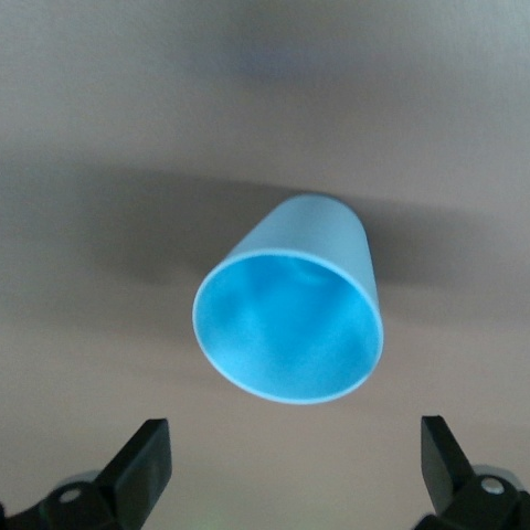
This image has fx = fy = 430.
Check the distance from my fingertips to the blue cup at (x=286, y=317). In metres, please. Round it. Tell me briefly. Distance from the claw tips to the blue cup at (x=286, y=317) is estimated at 0.07 m.
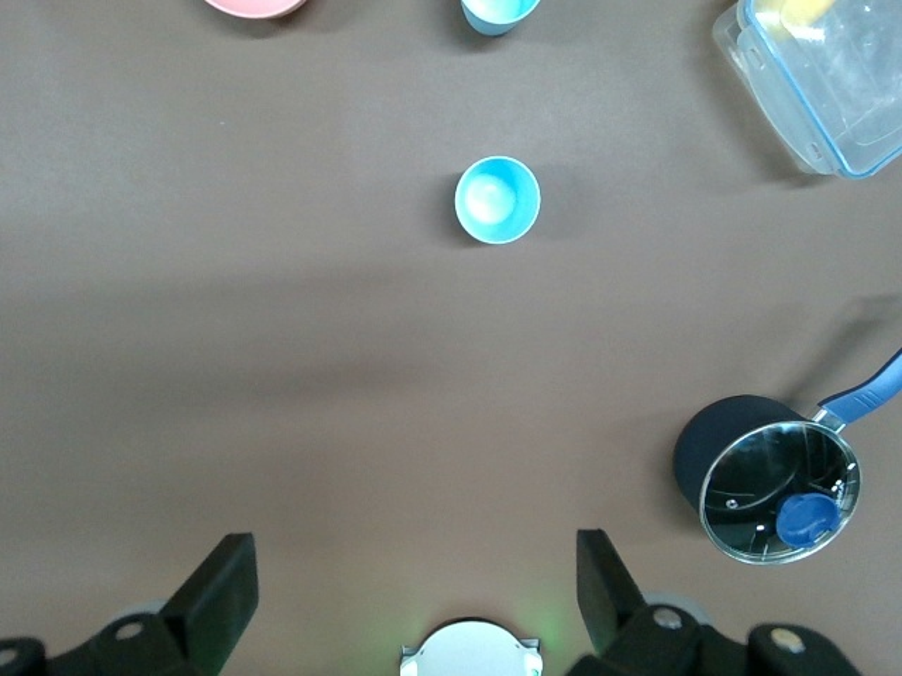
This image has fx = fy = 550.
Check the distance from my fingertips to the blue cup at (x=496, y=197). In metres, please. Round it. Tell me briefly. Distance from the claw tips to the blue cup at (x=496, y=197) is estimated at 0.44 m.
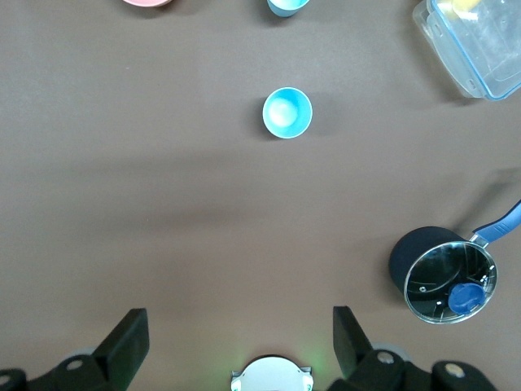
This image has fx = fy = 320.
Check the distance from my fingertips to the blue cup at (x=286, y=110). In metres, please. Round it. Tell me briefly. Distance from the claw tips to the blue cup at (x=286, y=110) is estimated at 0.44 m.
